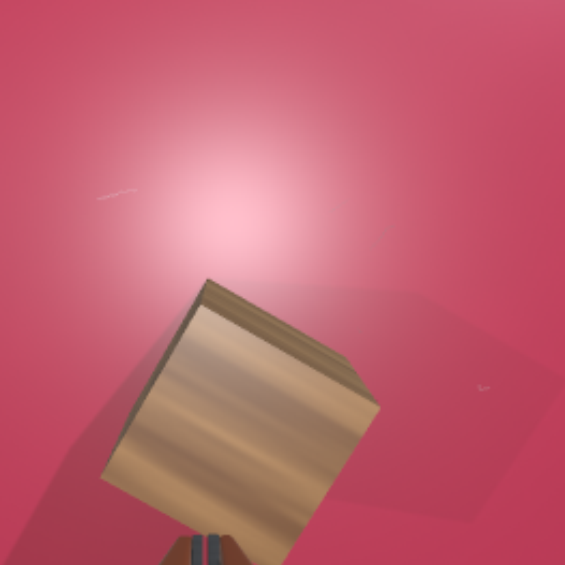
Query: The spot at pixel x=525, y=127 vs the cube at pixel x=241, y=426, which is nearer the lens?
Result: The cube at pixel x=241, y=426
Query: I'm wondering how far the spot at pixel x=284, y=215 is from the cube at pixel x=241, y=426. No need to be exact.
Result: 6 cm
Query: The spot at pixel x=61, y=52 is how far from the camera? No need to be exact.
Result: 16 cm
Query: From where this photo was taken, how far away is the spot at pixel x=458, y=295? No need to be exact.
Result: 18 cm
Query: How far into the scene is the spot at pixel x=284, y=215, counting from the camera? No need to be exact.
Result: 17 cm
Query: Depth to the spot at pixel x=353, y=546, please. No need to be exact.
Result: 19 cm
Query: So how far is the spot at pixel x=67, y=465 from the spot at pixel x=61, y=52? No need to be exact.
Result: 11 cm
